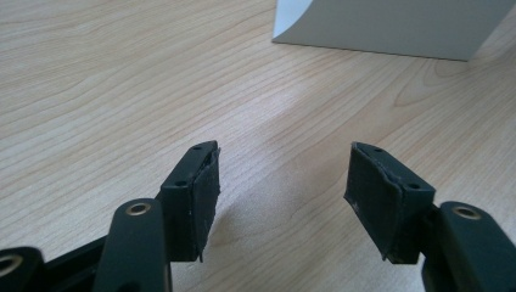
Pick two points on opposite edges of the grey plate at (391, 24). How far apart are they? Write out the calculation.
Actual span: about 13.9 cm
Opposite edges: (273, 31), (493, 31)
Apparent span = 493 - 273 = 220 px
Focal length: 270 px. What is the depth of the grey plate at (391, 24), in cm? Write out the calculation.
Distance = focal length * actual span / apparent span = 270 * 13.9 / 220 = 17.1 cm
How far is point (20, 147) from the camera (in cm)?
13.1
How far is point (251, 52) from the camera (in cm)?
18.0
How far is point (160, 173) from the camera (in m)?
0.12
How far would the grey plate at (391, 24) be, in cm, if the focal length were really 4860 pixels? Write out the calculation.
Distance = focal length * actual span / apparent span = 4860 * 13.9 / 220 = 307.1 cm
